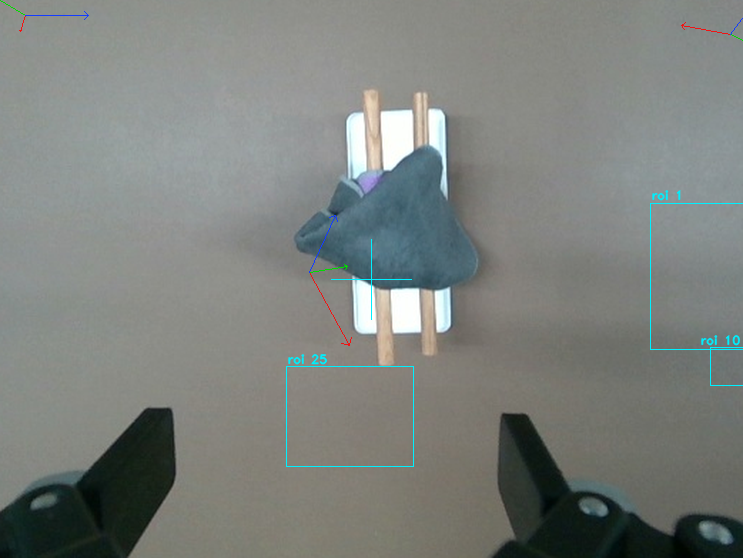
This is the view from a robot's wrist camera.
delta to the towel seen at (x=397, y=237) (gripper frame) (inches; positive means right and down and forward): 1.2, -1.3, 12.4
